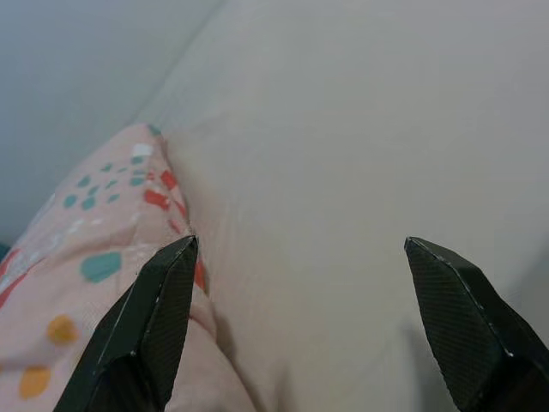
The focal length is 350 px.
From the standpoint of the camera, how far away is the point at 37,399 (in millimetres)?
151

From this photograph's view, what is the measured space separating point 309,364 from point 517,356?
0.122 meters

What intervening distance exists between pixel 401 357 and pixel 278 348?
68 mm

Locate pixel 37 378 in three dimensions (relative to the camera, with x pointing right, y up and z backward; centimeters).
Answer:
(-11.2, -8.3, -16.0)

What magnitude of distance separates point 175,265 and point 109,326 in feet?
0.072

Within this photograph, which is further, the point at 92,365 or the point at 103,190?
the point at 103,190

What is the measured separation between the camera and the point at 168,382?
7.9cm

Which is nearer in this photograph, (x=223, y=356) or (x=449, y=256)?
(x=449, y=256)

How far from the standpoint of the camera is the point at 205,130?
0.447m

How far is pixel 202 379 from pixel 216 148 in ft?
0.924

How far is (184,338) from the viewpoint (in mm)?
91

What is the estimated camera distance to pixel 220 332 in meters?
0.220

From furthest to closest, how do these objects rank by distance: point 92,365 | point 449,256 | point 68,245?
point 68,245
point 449,256
point 92,365

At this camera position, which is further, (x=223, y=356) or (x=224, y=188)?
(x=224, y=188)

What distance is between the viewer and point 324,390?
0.521 feet

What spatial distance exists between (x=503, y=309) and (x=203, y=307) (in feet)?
0.487

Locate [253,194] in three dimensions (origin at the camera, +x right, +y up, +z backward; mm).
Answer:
(-19, 5, -292)

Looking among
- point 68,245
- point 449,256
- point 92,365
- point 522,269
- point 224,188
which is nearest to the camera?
point 92,365

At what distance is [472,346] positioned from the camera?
0.076 meters

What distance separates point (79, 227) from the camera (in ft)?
0.848

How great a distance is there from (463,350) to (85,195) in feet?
0.999

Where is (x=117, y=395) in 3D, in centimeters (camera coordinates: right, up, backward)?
(-3.0, -3.7, -6.5)

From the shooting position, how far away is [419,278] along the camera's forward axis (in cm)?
10.4
